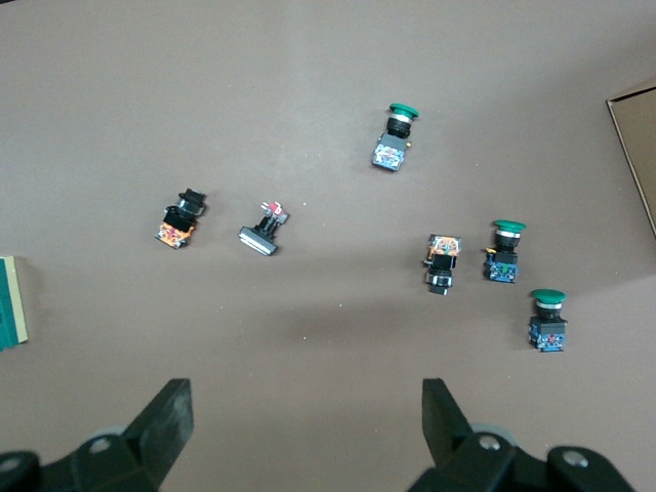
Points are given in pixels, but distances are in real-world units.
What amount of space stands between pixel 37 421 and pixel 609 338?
81.5cm

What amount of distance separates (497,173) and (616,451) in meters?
0.431

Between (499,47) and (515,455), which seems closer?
(515,455)

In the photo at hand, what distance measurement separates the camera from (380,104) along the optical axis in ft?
1.654

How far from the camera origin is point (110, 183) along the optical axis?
52.2cm

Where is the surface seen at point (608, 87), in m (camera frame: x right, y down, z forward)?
(0.351, -0.202, 0.497)

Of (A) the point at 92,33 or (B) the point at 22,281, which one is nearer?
(A) the point at 92,33

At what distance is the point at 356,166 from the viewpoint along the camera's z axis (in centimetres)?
51.4

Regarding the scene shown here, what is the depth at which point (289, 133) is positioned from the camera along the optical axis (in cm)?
51.1

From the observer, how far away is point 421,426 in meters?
0.557

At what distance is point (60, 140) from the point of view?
0.516 metres

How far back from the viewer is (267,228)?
0.506 meters

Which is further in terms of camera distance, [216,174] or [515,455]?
[216,174]

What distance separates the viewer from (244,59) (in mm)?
500

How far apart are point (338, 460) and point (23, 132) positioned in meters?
0.620

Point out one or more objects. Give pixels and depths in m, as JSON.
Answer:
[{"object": "green-capped buttons", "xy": [507, 251], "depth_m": 0.504}]

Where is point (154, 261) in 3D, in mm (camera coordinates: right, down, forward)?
(-238, 19, 534)

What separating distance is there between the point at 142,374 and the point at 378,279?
0.357 metres
